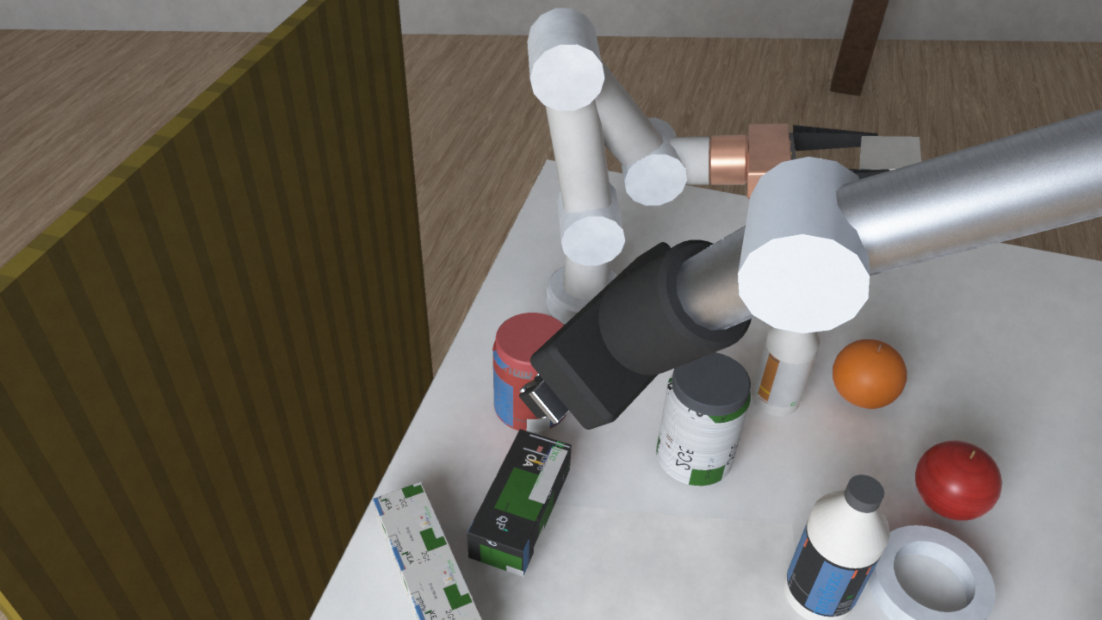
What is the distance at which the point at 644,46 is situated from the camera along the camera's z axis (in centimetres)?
307.5

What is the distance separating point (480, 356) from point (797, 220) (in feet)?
2.49

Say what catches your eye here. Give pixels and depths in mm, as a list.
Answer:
- jar (703, 419): 874 mm
- bottle (838, 551): 762 mm

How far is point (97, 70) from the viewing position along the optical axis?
9.332 feet

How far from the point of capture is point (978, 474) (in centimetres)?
88.3

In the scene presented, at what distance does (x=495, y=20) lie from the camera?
120.75 inches

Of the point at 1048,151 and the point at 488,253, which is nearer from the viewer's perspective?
the point at 1048,151

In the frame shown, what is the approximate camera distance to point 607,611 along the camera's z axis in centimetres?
84.2

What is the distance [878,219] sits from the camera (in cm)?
35.2

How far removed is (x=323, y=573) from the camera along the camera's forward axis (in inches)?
58.33

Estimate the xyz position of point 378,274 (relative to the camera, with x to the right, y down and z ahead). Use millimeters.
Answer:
(-281, -58, 1442)

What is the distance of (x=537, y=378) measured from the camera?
540 mm

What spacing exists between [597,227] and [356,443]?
69.9cm

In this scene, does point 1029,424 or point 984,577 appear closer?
point 984,577

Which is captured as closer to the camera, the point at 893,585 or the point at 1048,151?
the point at 1048,151

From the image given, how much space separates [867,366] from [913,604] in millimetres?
268

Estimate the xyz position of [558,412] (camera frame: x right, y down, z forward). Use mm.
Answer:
(4, 57, 495)

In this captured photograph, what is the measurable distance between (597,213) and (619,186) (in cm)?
35.4
